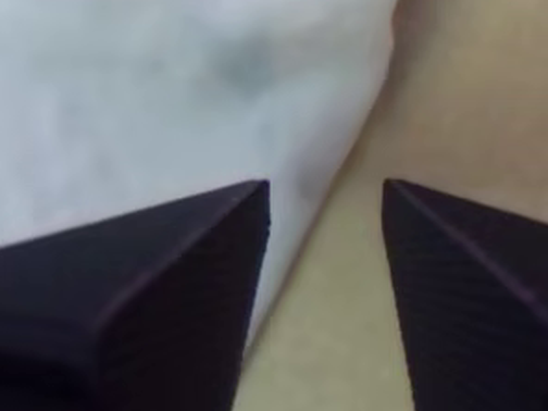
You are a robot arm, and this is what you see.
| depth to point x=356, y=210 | 13.2 cm. |
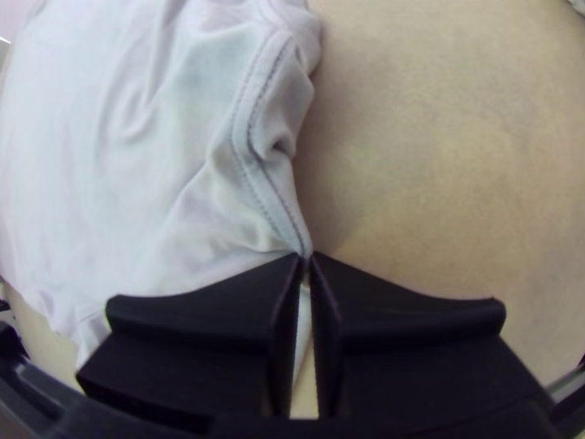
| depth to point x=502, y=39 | 8.5 cm. |
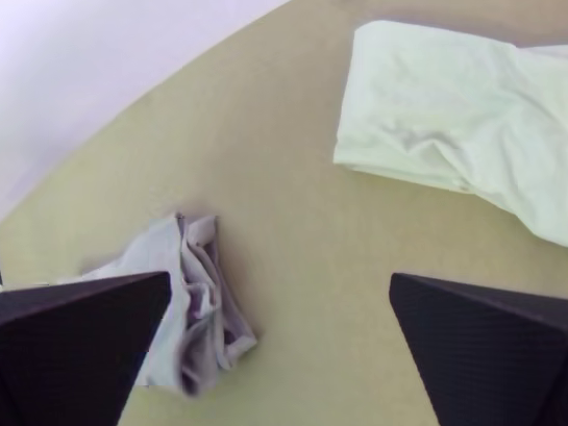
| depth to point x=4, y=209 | 85.2 cm. |
